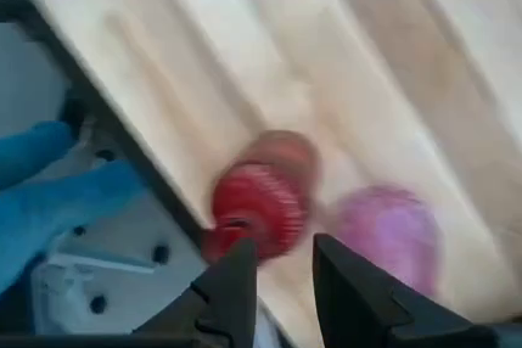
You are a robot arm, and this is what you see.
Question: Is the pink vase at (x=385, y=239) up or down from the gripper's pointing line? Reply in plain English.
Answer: In the tool frame, pointing straight at the pink vase at (x=385, y=239) requires the gripper to move down.

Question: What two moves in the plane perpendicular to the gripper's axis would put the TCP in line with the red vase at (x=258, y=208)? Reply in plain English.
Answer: The sideways and vertical offset from the gripper's axis to the red vase at (x=258, y=208) is 0.2 inches left and 1.0 inches down.

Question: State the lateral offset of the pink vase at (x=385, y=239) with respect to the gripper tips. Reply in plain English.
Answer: For the fingers to line up with the pink vase at (x=385, y=239), the hand should shift 3.4 inches right.

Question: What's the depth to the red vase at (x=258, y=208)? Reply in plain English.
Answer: The depth of the red vase at (x=258, y=208) is 7.7 inches.

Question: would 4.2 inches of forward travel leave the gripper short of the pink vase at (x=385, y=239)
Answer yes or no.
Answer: yes

